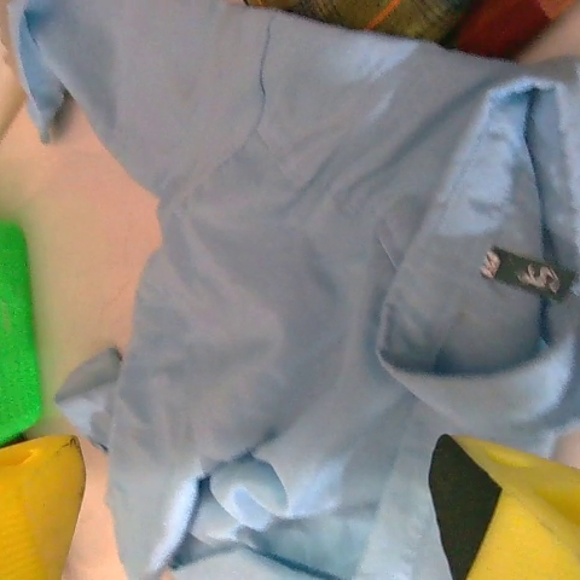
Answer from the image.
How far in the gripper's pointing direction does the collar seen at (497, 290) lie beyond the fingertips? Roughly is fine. 141 mm more.
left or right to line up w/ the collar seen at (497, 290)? From what I can see, right.
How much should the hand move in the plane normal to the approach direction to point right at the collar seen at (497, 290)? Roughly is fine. Move the gripper 118 mm to the right and 33 mm down.
